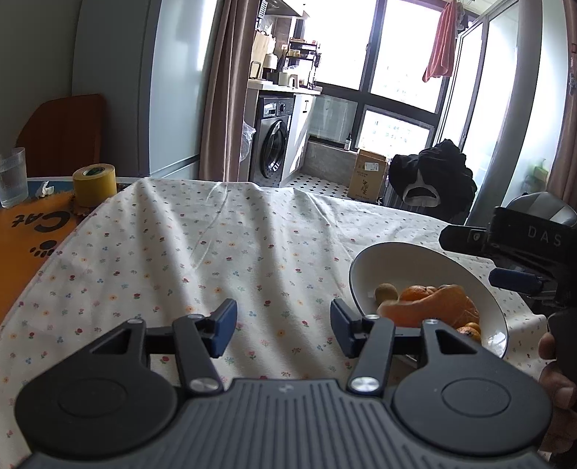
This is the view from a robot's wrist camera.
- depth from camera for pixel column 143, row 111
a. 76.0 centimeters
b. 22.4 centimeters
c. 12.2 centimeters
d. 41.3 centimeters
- a. 76.0 centimeters
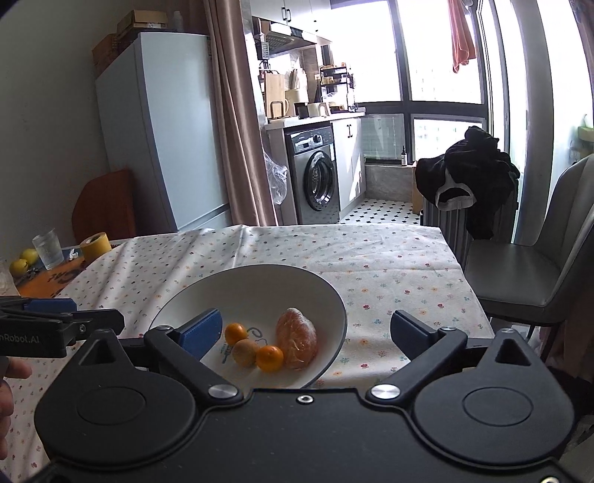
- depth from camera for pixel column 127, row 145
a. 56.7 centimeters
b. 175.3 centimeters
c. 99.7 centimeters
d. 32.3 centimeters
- c. 99.7 centimeters
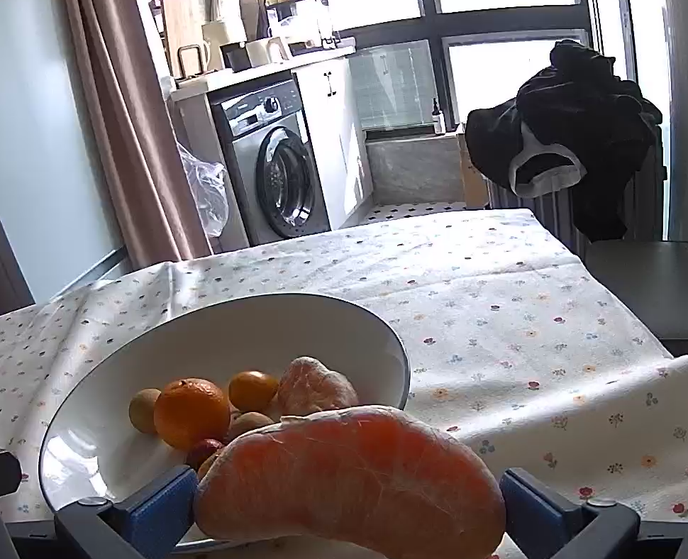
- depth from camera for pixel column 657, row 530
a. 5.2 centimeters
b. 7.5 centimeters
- b. 7.5 centimeters
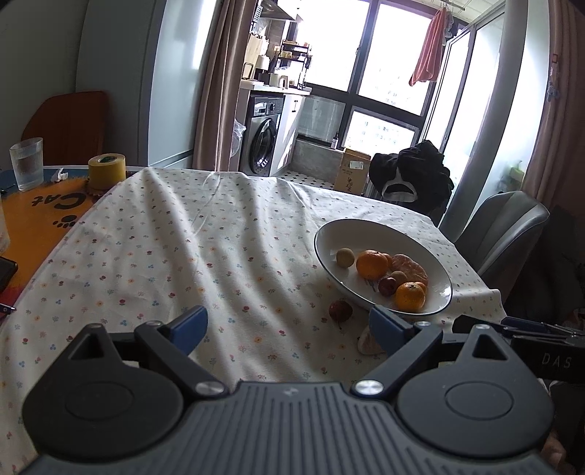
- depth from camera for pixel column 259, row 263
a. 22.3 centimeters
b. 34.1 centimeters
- b. 34.1 centimeters
